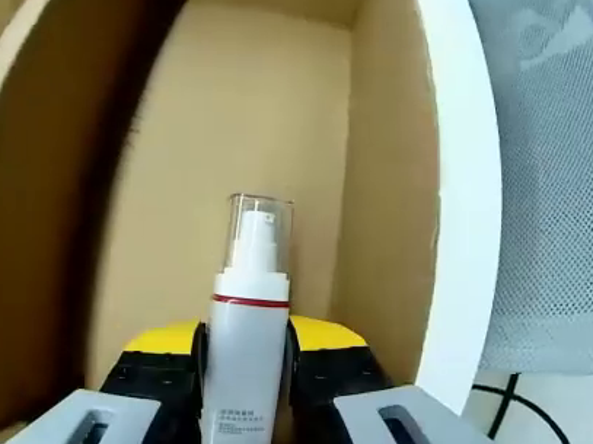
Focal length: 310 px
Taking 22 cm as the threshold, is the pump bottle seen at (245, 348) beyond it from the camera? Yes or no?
no
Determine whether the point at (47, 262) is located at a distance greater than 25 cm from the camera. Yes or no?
no
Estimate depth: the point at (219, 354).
10.1 cm
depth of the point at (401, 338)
9.1 cm
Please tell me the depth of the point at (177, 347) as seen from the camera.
8.7 cm
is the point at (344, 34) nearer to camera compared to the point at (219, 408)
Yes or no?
no
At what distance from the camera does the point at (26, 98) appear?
7.9 cm
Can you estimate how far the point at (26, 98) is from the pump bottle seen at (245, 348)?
12.9 cm
